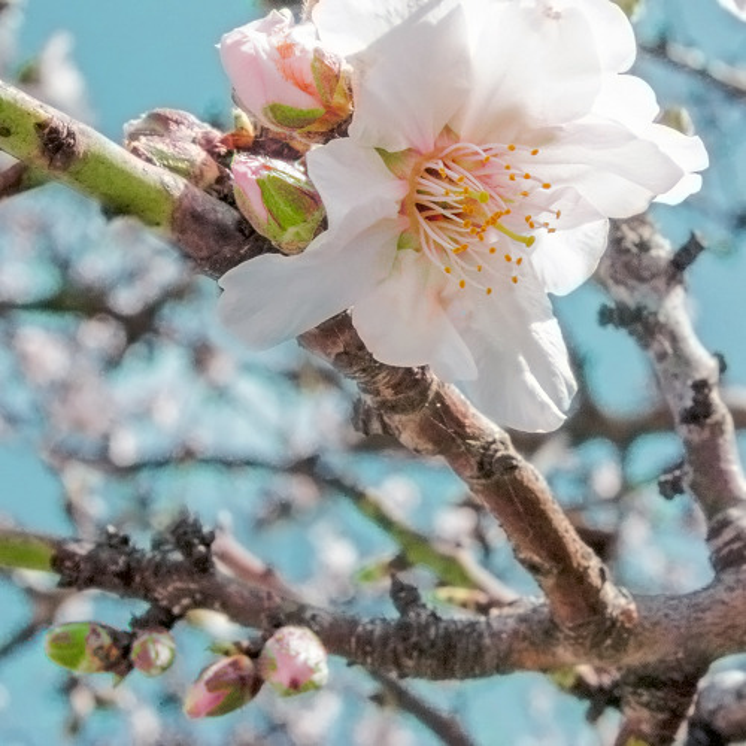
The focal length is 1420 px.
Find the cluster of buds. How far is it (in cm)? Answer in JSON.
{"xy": [249, 675], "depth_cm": 18.0}
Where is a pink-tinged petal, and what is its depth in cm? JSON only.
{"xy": [305, 284], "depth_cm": 13.1}
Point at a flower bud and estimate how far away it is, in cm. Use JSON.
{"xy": [287, 75], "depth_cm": 13.4}
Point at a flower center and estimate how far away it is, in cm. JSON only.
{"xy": [479, 211], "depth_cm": 14.7}
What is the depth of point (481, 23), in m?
0.14
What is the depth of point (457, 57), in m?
0.14
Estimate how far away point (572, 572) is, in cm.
18.2
